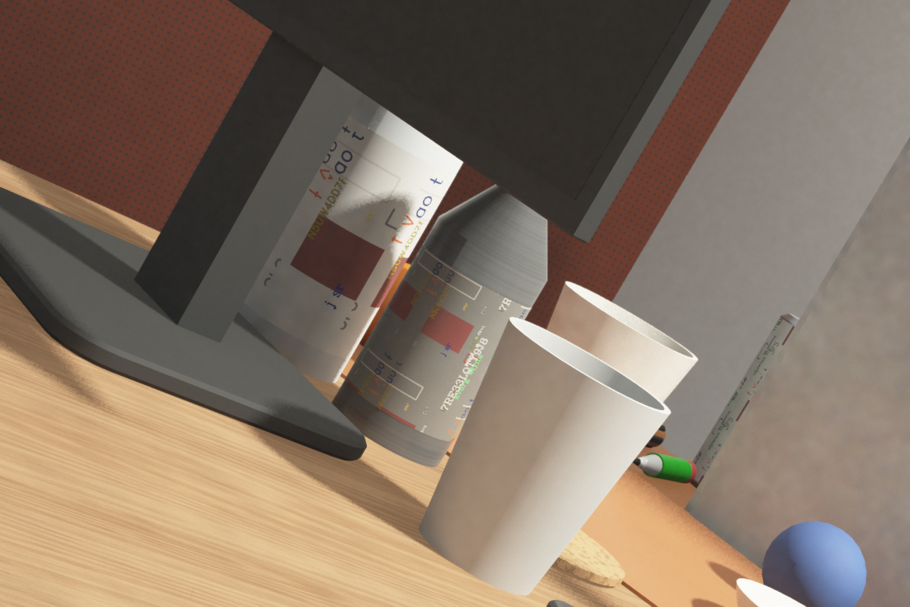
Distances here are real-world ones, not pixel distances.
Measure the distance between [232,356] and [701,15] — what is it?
0.310 metres

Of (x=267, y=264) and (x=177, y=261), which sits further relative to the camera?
(x=267, y=264)

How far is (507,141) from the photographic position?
0.787 metres

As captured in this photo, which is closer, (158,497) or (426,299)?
(158,497)

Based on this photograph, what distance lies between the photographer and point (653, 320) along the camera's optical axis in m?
2.603

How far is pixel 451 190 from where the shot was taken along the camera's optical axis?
4166 mm

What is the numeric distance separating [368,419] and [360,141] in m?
0.145

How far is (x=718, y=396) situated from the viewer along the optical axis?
2462 millimetres

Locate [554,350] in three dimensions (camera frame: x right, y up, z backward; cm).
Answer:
(4.3, -2.0, -89.6)

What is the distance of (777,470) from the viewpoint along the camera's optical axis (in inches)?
49.10

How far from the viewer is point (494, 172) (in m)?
0.788

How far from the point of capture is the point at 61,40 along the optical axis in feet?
12.605

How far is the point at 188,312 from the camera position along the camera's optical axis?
938 millimetres

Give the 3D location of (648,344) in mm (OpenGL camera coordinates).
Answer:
(111, -24, -1181)

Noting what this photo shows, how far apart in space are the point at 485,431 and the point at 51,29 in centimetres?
313.4

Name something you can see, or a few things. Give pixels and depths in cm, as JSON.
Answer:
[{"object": "marker", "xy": [667, 468], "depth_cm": 133.3}, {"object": "ball", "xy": [815, 566], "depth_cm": 110.5}]

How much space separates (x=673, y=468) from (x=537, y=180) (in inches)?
23.89

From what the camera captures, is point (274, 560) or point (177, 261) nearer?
point (274, 560)
